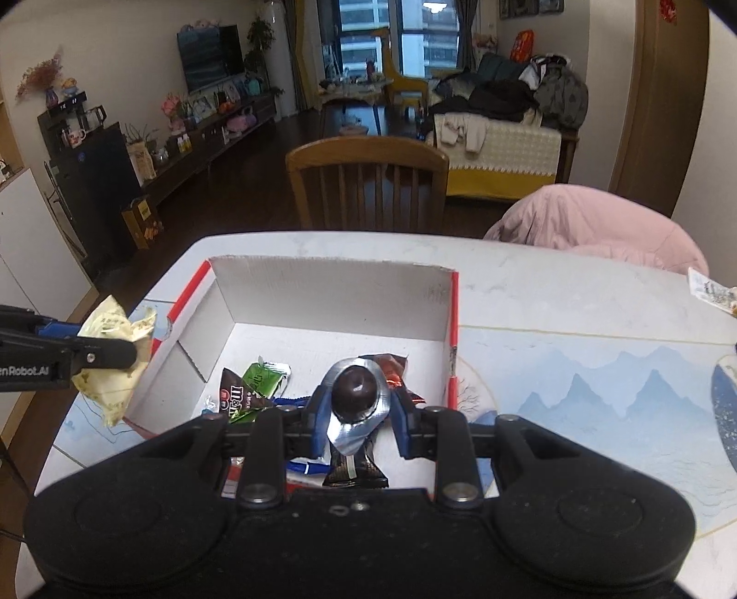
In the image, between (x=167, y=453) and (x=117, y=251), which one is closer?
(x=167, y=453)

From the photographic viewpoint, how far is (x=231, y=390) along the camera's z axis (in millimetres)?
304

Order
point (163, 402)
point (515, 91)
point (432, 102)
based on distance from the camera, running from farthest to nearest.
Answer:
point (432, 102)
point (515, 91)
point (163, 402)

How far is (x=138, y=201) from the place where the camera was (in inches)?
74.52

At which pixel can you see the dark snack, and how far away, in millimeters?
[354,391], 148 millimeters

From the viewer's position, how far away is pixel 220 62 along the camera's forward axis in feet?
9.44

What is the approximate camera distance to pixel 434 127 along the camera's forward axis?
5.394 ft

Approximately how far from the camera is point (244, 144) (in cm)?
339.7

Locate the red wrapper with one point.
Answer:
(391, 368)

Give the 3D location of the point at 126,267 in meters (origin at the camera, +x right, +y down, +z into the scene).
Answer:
(-1.592, -0.314, 1.906)

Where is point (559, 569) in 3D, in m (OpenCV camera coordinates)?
(0.029, 0.037, 0.033)

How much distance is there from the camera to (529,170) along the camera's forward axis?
5.370ft

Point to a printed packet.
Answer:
(714, 290)

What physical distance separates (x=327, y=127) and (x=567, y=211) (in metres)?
3.54

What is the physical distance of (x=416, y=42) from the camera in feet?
11.63

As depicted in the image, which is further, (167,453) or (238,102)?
(238,102)

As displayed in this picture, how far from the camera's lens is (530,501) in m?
0.05

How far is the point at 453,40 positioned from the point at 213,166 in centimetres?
352.0

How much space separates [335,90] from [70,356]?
11.936 ft

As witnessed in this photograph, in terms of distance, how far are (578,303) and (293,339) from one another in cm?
39.8
